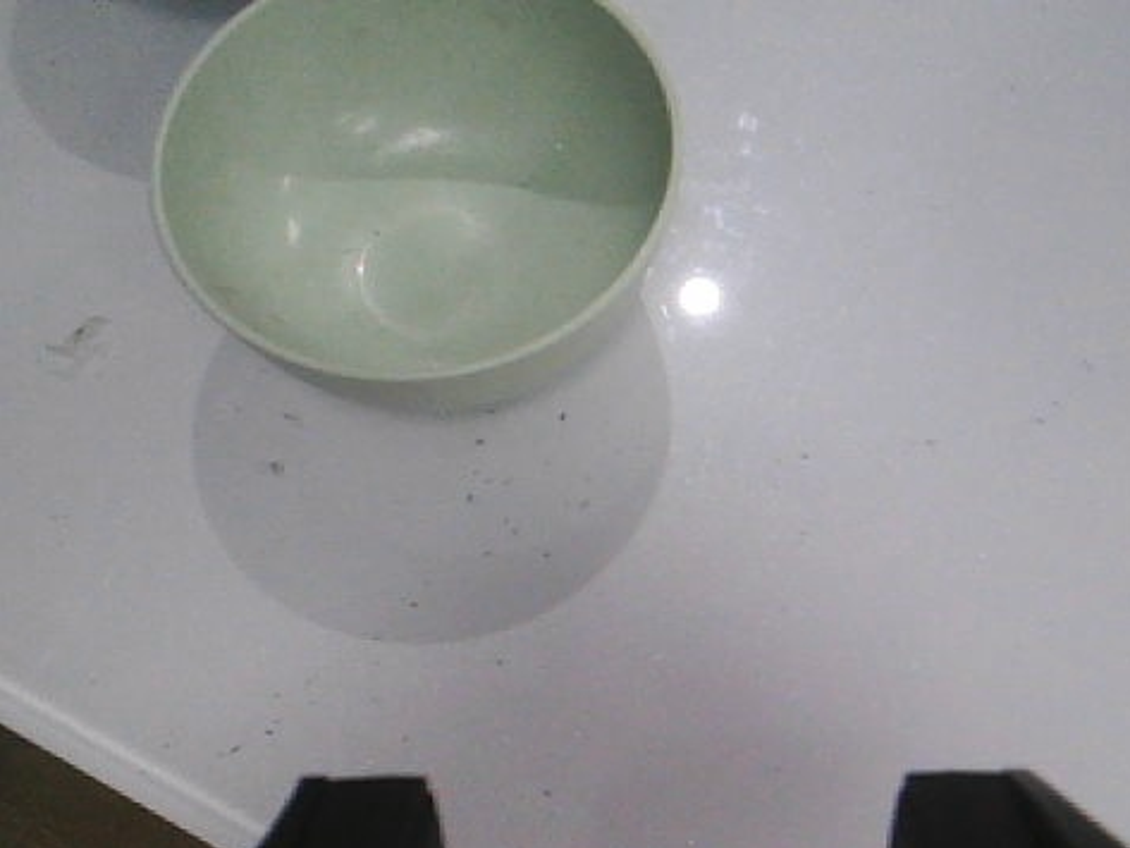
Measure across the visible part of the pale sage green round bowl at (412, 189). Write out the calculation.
Physical size ≈ 12.6 cm
Edges: (154, 191), (667, 191)
Size in pixels = 667 − 154 = 513 px
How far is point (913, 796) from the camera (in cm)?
10.8
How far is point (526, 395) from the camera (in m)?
0.34
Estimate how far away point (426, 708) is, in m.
0.30
